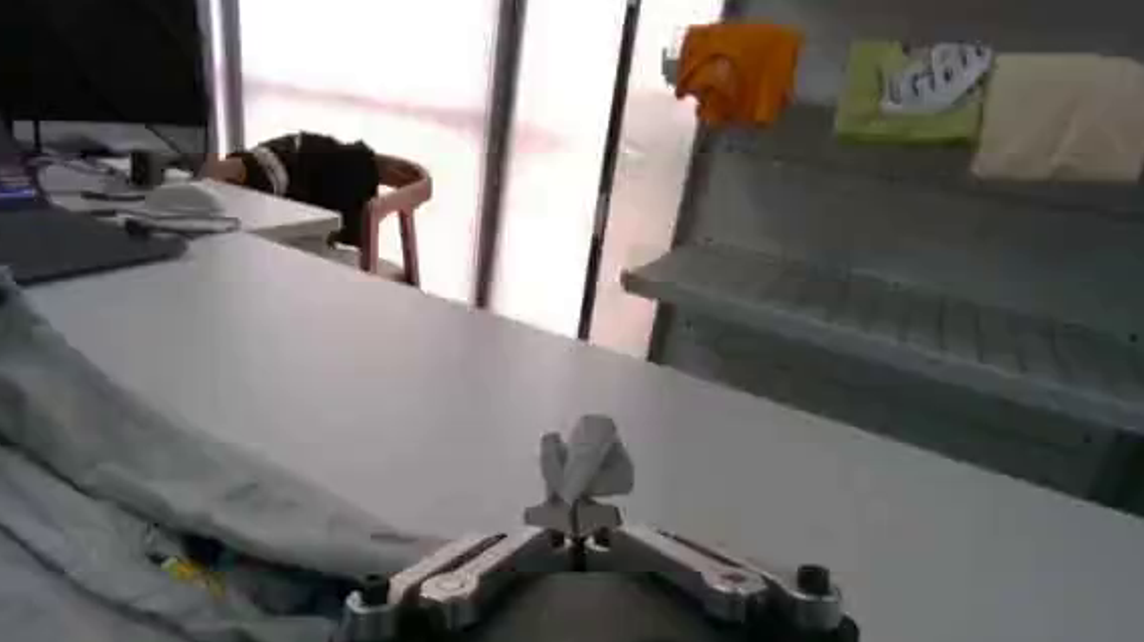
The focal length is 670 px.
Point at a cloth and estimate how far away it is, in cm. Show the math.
Position in the image: (1074, 103)
Edge pixels: (1072, 55), (1072, 180)
Apparent span = 180 - 55 = 125 px
Real span: about 15.9 cm
Distance from the camera = focal length * real span / apparent span = 670 * 15.9 / 125 = 85.2 cm
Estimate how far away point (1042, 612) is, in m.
0.382
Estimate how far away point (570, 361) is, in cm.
63.9
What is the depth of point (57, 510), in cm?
35.1
